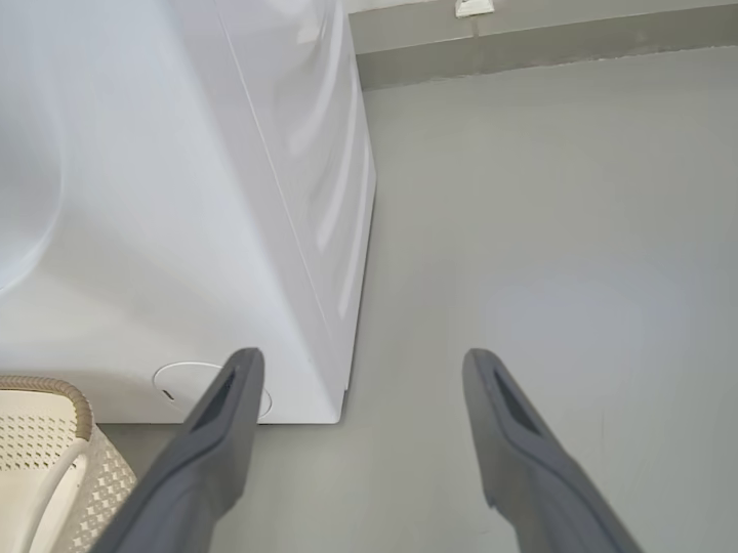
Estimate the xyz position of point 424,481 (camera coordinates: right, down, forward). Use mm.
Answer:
(48, 174, 425)

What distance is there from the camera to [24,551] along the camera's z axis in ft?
0.97

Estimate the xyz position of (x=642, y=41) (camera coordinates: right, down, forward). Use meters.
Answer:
(0.451, -0.388, 0.839)

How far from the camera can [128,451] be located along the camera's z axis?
500mm

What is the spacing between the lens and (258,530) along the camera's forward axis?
423 millimetres

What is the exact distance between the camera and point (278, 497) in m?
0.44

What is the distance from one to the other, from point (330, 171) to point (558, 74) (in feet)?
1.92

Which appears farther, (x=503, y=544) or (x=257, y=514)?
(x=257, y=514)

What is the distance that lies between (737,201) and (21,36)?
0.69 meters

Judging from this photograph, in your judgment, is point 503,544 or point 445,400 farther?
point 445,400

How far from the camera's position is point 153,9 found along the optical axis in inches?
8.11

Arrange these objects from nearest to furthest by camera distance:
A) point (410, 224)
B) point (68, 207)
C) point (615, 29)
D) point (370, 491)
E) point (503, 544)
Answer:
point (68, 207) → point (503, 544) → point (370, 491) → point (410, 224) → point (615, 29)

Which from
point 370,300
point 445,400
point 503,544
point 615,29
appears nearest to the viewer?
point 503,544

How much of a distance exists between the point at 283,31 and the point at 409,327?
1.046 feet

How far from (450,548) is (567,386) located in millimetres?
178

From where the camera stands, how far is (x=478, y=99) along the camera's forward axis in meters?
0.85

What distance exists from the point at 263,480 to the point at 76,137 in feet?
1.09

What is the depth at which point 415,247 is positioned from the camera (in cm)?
63.0

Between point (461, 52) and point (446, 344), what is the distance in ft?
1.93

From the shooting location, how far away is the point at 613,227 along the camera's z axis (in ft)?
1.93

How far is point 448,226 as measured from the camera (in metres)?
0.65

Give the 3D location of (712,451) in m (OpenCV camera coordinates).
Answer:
(0.271, 0.138, 0.399)

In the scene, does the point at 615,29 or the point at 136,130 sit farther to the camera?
the point at 615,29
